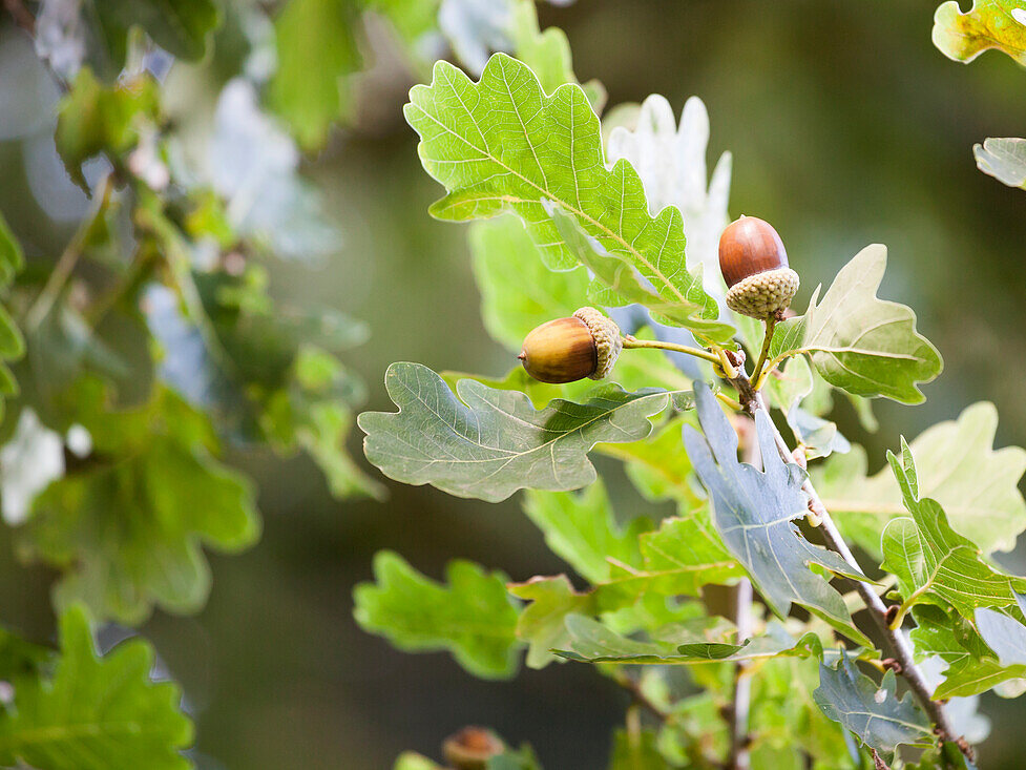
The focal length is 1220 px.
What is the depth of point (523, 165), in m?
0.328
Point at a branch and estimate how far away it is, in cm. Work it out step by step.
Position in the image: (862, 589)
Opposite edges: (737, 371), (972, 760)
Size in the image = √((972 − 737)² + (760 − 371)²) = 454 px
Real size ≈ 12.5 cm
Distance = focal length × real size / size in the image = 1220 × 12.5 / 454 = 33.6 cm
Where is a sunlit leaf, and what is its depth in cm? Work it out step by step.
Position in the image: (495, 435)
Opposite edges: (368, 435), (649, 430)
Size in the image = √((649 − 368)² + (435 − 430)²) = 281 px
Real size ≈ 7.6 cm
Distance = focal length × real size / size in the image = 1220 × 7.6 / 281 = 33.0 cm
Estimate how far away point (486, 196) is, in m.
0.335
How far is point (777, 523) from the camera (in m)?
0.306
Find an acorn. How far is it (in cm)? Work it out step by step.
Position in the image: (755, 269)
Opposite edges: (739, 217), (771, 317)
Size in the image = √((771 − 739)² + (317 − 217)²) = 105 px
Real size ≈ 2.8 cm
Distance = focal length × real size / size in the image = 1220 × 2.8 / 105 = 32.5 cm
